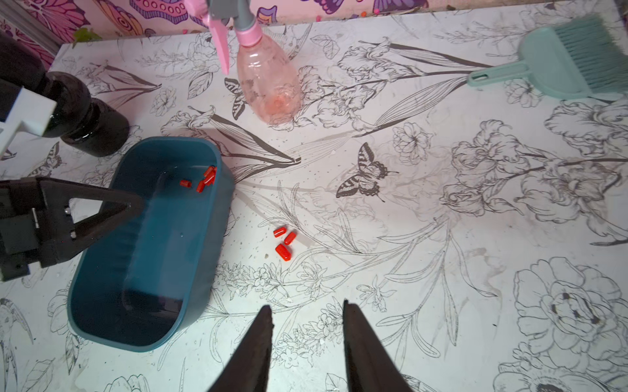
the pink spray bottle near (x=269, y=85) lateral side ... left
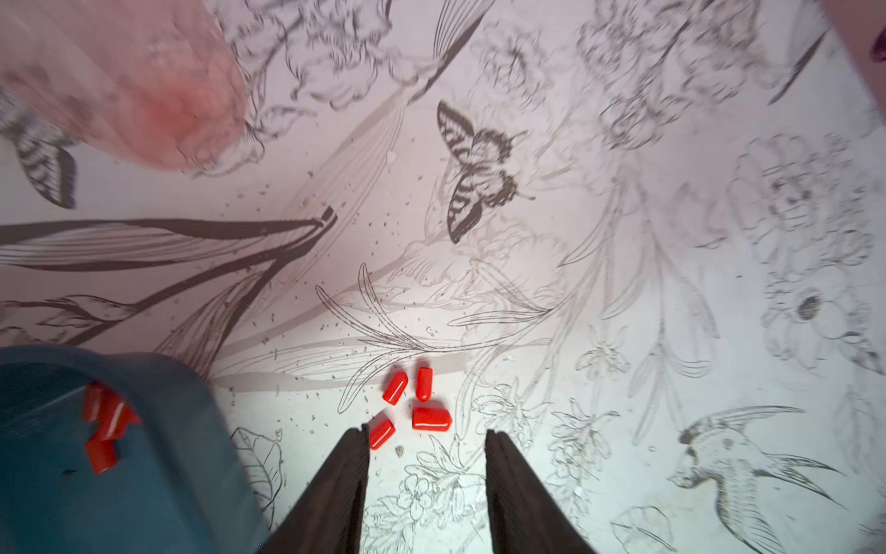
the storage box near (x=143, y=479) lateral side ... left
